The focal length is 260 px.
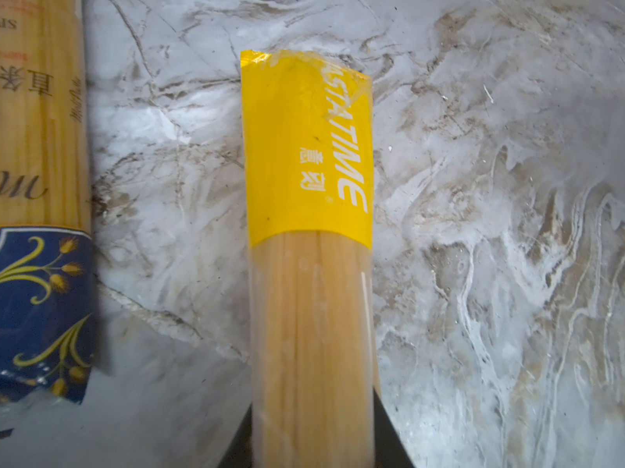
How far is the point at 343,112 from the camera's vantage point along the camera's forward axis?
134mm

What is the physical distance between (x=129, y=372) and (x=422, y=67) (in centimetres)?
28.1

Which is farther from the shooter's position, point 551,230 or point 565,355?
point 551,230

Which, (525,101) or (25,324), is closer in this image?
(25,324)

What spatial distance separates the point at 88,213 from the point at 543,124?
1.096 ft

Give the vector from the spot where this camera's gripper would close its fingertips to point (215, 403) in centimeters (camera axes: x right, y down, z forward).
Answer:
(-5.2, 2.6, 4.0)

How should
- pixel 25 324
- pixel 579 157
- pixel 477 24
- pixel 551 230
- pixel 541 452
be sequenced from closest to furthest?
pixel 25 324, pixel 541 452, pixel 551 230, pixel 579 157, pixel 477 24

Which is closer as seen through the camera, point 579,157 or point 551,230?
point 551,230

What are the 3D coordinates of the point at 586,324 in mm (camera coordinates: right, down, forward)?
(187, 58, 169)

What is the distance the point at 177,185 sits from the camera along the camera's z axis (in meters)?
0.16

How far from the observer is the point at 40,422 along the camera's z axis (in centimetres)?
12.2

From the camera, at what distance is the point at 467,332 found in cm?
15.8

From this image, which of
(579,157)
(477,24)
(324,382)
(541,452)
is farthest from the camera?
(477,24)

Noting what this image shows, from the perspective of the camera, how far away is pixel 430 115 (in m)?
0.21

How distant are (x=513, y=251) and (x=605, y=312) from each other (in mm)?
75

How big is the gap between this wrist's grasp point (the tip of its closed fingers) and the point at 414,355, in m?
0.08

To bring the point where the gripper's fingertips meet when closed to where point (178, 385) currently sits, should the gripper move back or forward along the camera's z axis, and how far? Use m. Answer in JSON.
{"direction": "forward", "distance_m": 0.041}

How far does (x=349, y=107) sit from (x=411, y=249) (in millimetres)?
90

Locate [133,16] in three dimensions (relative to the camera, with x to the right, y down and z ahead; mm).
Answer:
(-126, -144, 199)

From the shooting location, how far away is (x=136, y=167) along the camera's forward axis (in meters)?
0.17

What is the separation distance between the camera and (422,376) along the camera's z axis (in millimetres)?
147

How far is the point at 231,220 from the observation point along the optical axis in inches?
6.36

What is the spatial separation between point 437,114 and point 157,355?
242 millimetres

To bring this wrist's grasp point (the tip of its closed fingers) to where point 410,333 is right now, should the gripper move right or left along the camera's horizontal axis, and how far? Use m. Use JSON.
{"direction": "right", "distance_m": 0.056}

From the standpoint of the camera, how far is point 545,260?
0.18m

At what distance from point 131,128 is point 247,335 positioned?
0.463 feet

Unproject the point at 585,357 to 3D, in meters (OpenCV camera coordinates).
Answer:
(0.180, 0.076, 0.162)
